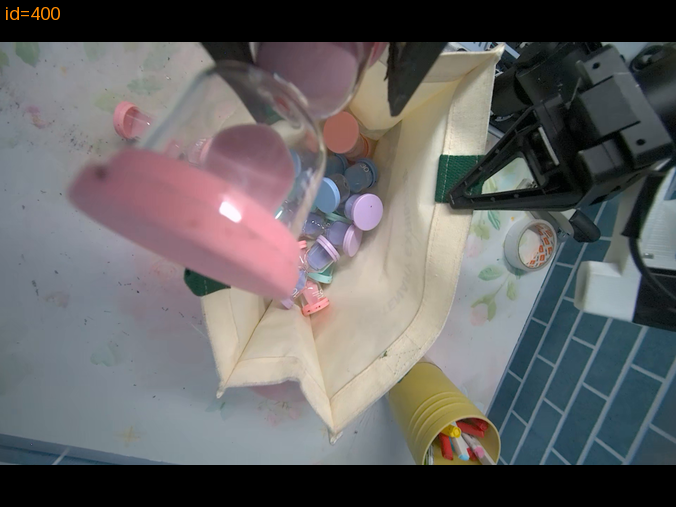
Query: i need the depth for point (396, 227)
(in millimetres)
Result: 271mm
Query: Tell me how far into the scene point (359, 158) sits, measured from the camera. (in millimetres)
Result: 330mm
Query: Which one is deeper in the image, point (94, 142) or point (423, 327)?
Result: point (94, 142)
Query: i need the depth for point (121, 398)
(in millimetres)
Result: 390mm
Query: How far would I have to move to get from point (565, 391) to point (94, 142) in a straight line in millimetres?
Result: 873mm
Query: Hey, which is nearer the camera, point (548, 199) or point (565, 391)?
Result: point (548, 199)
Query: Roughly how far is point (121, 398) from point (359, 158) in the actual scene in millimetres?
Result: 523mm
